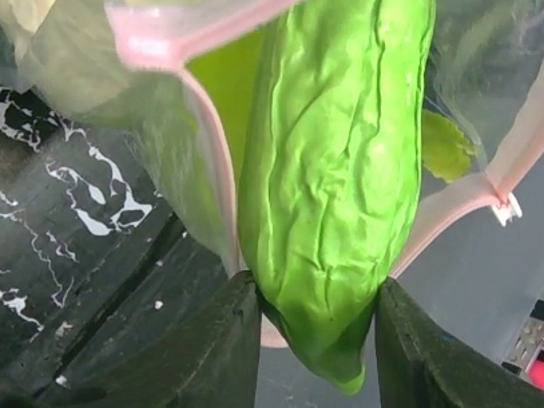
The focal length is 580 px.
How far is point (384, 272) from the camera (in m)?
0.130
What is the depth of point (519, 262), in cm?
76.7
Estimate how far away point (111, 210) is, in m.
0.370
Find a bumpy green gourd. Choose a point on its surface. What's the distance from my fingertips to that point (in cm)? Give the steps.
Where the fingertips would meet: pixel (315, 283), depth ≈ 14.9 cm
Bumpy green gourd: pixel (333, 149), depth ≈ 12.2 cm
Ahead = object depth - fingertip depth = 12.2 - 14.9 = -2.7 cm
Right of the fingertips ≈ 0.4 cm
Down from the fingertips ≈ -3.1 cm
Total distance = sqrt(ahead^2 + right^2 + down^2) = sqrt((-2.7)^2 + 0.4^2 + (-3.1)^2) = 4.1 cm
